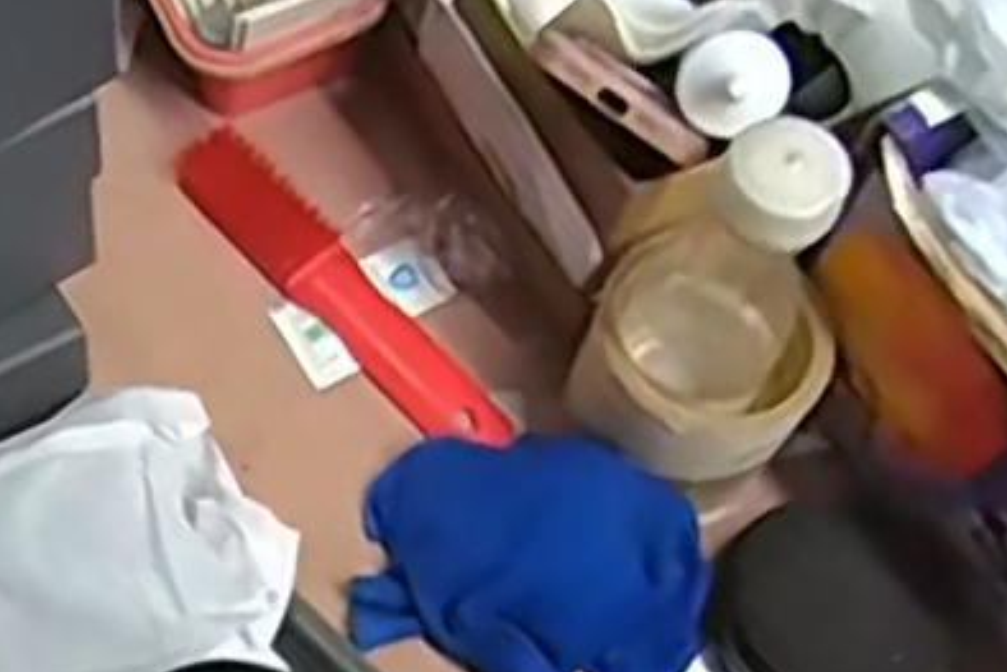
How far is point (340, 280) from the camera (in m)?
0.70
